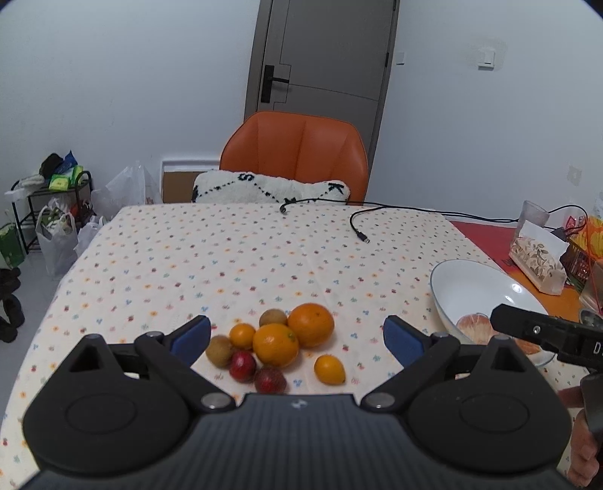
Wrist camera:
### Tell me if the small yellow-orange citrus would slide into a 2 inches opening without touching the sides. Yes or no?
yes

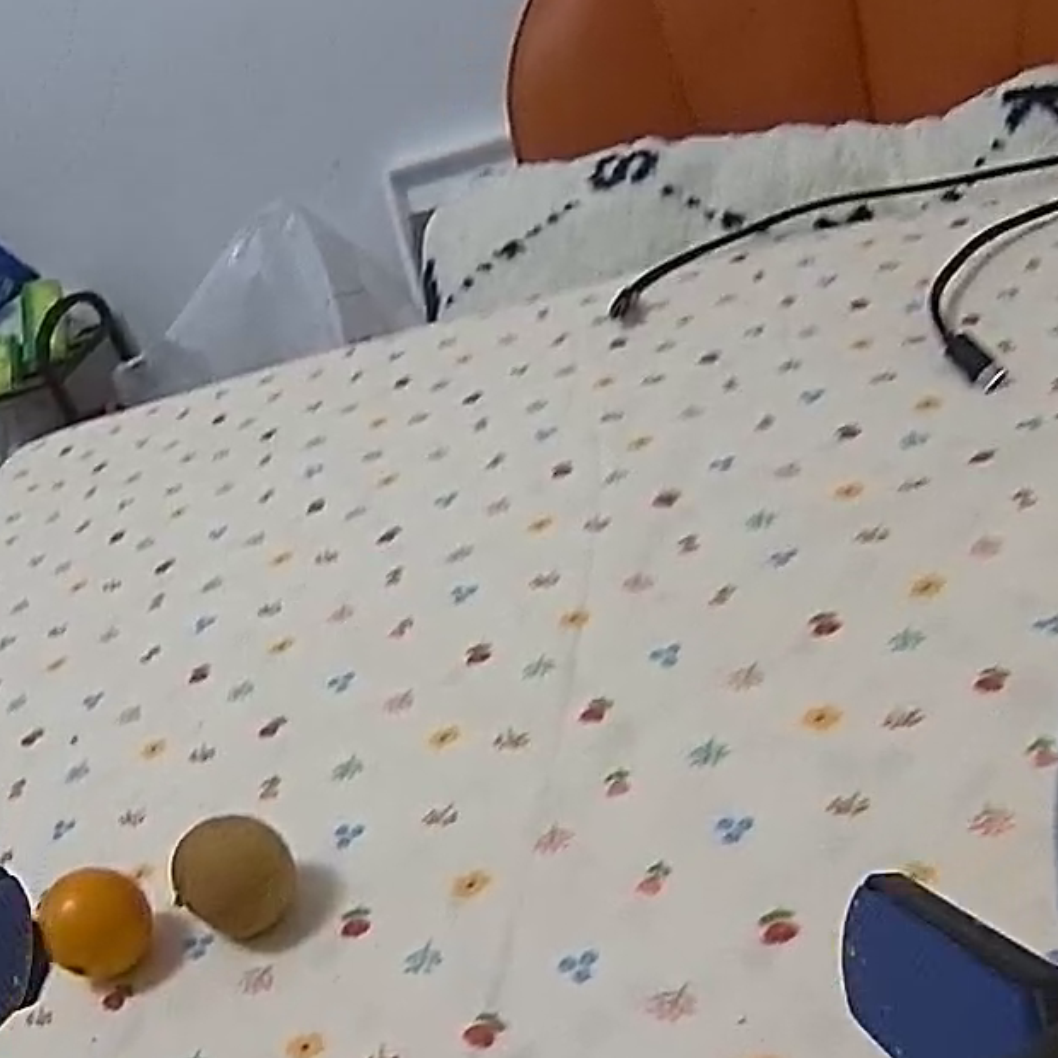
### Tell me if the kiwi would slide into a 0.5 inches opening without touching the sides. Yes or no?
no

